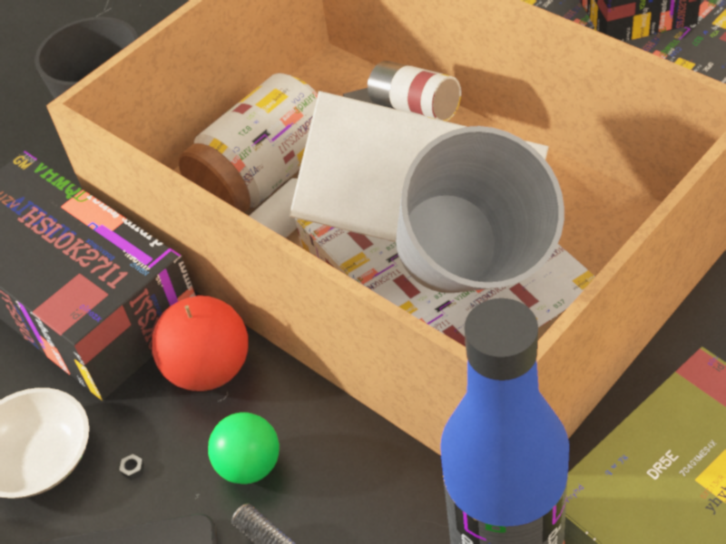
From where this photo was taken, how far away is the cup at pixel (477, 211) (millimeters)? Roughly 683 mm.
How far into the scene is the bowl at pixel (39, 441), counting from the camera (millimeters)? Approximately 728 mm.
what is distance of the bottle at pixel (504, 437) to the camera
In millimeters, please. Estimated at 498 mm.
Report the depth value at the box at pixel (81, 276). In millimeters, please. Roughly 736 mm from the viewpoint.
